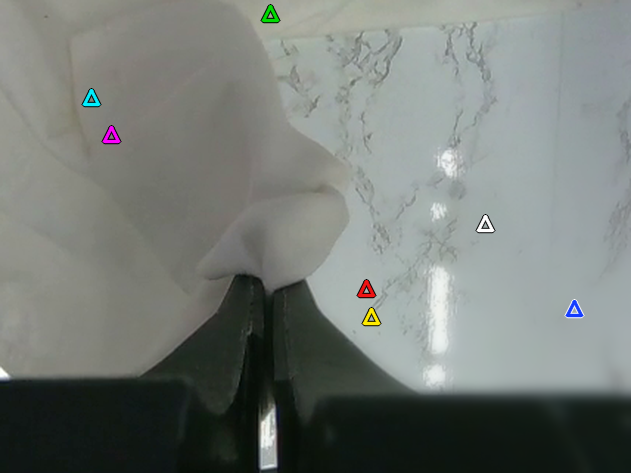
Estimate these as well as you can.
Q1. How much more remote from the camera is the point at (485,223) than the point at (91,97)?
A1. 11.4 cm

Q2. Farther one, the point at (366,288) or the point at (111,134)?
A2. The point at (366,288)

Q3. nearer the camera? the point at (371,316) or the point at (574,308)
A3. The point at (371,316)

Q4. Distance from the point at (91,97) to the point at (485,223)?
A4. 25.6 cm

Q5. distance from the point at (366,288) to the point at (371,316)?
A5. 1.9 cm

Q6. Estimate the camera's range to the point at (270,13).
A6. 31.1 cm

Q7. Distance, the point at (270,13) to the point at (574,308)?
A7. 29.6 cm

